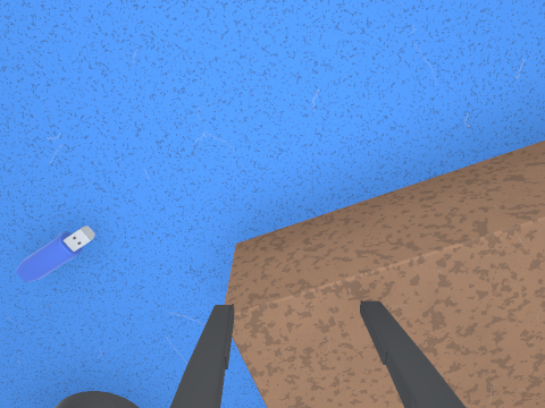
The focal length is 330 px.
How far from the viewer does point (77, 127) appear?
0.162 metres

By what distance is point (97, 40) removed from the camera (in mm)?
150

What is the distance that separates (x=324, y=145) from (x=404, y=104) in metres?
0.043

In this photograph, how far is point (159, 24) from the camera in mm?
148

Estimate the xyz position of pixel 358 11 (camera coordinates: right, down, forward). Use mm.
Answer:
(38, -86, 148)

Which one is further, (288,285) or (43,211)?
(43,211)

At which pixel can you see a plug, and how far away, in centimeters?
(53, 254), 17.1 centimeters

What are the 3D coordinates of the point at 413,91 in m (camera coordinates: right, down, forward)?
(0.068, -0.054, 0.160)

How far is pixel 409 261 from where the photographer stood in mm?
118

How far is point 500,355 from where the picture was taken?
0.435ft

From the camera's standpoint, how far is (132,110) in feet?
0.525

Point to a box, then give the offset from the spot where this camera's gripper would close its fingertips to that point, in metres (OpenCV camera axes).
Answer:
(459, 283), offset (0.059, -0.008, 0.002)

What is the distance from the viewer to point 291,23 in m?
0.149

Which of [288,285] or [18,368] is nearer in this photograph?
[288,285]

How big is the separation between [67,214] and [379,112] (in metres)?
0.171

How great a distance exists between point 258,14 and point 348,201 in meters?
0.100

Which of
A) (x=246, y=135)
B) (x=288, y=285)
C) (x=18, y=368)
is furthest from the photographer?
(x=18, y=368)

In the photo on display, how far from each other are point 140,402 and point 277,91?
220mm

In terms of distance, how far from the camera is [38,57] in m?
0.151
